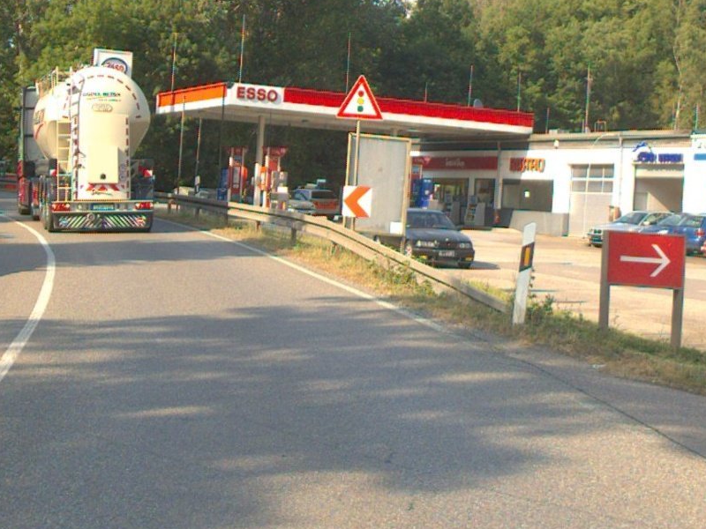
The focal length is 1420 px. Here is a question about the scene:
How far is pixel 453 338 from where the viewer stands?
13.5 meters

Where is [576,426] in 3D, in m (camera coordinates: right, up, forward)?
(1.38, -0.95, 8.98)

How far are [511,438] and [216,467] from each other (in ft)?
6.39

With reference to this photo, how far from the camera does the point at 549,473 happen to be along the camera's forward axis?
7.56m

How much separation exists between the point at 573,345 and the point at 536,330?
0.83 metres

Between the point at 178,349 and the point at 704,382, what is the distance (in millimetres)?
4511

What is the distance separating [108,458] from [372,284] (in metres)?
11.5

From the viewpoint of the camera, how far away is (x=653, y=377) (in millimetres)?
12264

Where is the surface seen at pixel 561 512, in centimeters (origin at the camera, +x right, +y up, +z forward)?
(97, -110, 678)

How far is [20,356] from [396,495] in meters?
5.76

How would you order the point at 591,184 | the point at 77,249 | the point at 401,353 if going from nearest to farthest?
the point at 401,353 < the point at 77,249 < the point at 591,184

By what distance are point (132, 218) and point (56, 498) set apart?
2662 centimetres

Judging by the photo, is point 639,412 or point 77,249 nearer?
point 639,412

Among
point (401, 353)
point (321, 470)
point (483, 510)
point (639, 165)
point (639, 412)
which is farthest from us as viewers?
point (639, 165)

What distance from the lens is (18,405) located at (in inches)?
372

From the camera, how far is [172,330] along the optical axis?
46.2ft

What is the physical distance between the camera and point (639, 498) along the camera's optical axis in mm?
7095

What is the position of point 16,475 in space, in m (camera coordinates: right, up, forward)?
(-1.72, -1.03, 7.26)

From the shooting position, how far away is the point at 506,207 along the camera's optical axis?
69201 mm

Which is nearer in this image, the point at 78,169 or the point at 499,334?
the point at 499,334

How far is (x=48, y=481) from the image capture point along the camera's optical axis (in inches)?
280

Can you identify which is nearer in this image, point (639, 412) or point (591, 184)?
point (639, 412)

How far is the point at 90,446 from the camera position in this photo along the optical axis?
801 cm
